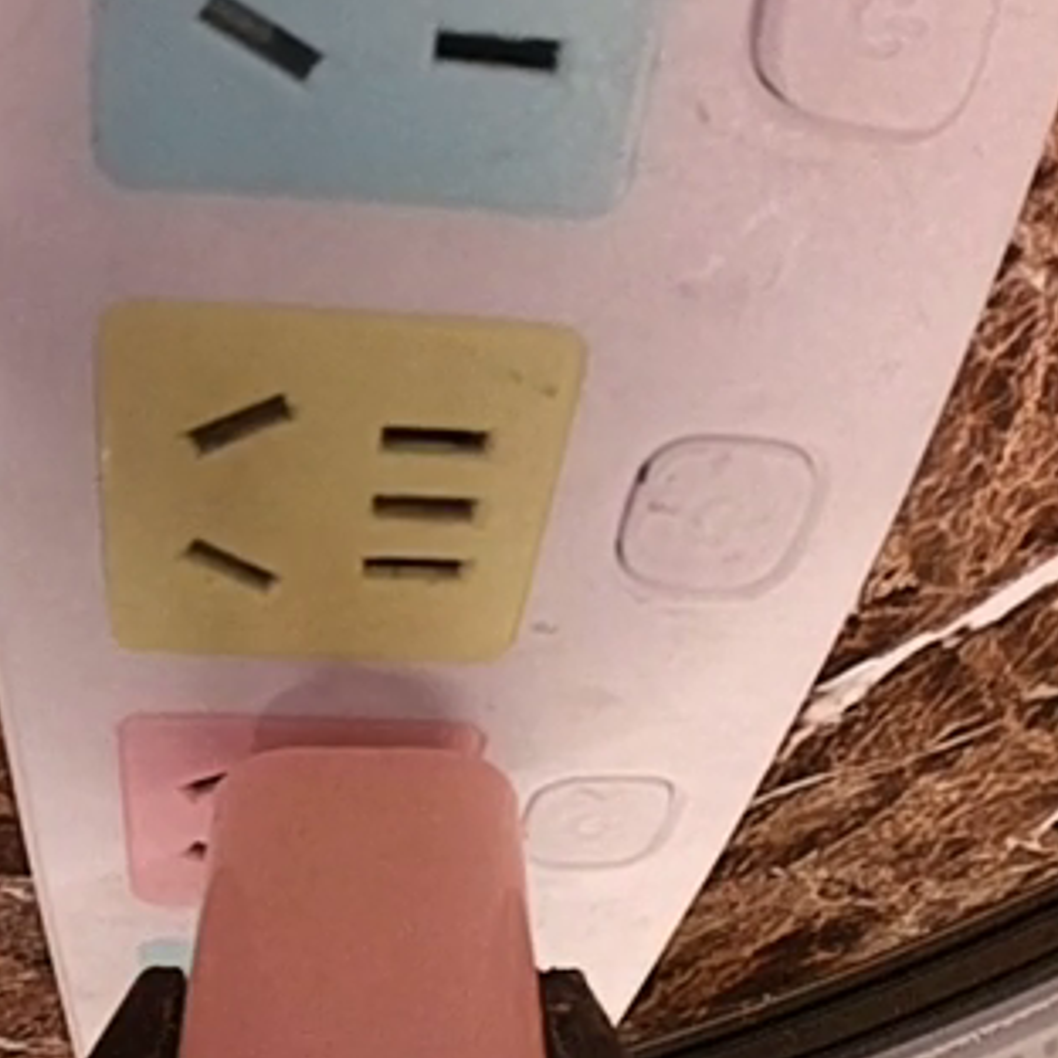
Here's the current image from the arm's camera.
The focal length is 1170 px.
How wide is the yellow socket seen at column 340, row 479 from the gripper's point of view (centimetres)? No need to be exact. 3 centimetres
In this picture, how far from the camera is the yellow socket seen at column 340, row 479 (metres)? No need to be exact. 0.08 metres
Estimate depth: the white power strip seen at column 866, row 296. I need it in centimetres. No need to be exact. 8 centimetres
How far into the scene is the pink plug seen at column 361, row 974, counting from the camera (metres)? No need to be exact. 0.08 metres
